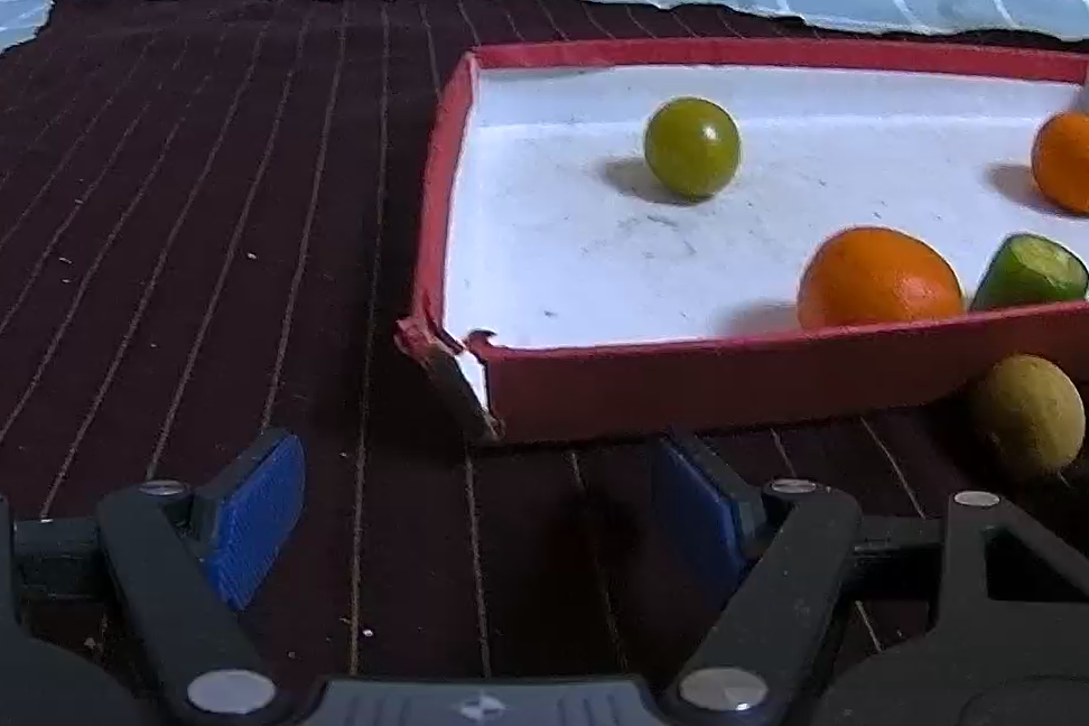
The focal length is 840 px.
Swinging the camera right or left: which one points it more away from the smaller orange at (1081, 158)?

left

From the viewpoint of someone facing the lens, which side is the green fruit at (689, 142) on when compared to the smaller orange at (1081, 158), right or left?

right

